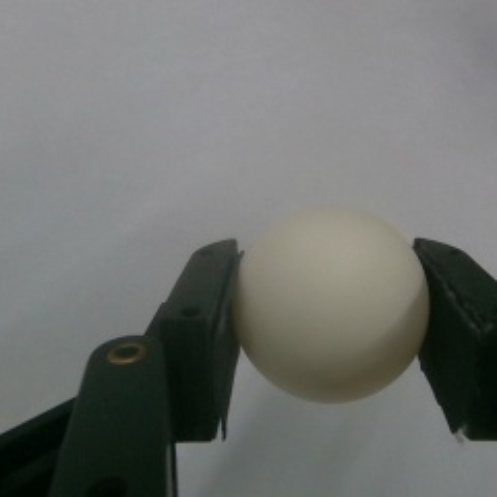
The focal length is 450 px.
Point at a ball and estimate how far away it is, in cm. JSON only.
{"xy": [330, 301], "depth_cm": 7.0}
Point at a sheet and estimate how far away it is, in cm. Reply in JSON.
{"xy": [102, 156], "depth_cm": 19.7}
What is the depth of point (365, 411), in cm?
16.9
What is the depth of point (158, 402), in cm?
6.1
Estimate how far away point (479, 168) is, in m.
0.25
